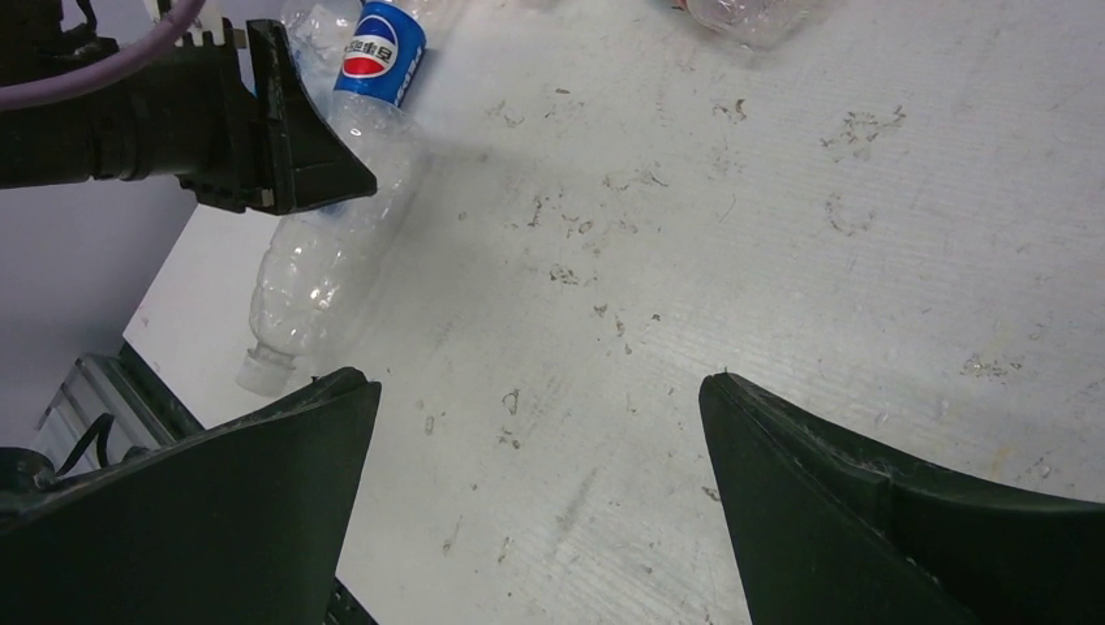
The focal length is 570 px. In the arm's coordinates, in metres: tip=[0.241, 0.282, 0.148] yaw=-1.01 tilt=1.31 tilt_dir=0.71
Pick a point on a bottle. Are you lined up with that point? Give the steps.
Bottle: at (331, 241)
Spot straight below the gripper: (691, 454)
Offset right in the image: about -0.274 m
Offset up in the image: about 0.190 m
Image right, in the arm's axes = (cos(yaw), sin(yaw)) = (cos(-1.01), sin(-1.01)) = (0.532, -0.847)
Image up, in the arm's axes = (-sin(yaw), cos(yaw)) = (0.847, 0.532)
Move = offset right * image right + offset up * image up = -0.274 * (0.532, -0.847) + 0.190 * (0.847, 0.532) = (0.015, 0.333) m
New position = tip + move = (0.241, 0.282) + (0.015, 0.333) = (0.256, 0.615) m
Length of the move = sqrt(0.015^2 + 0.333^2) = 0.333 m
Lined up (within 0.02 m)? 0.333 >= 0.02, so no
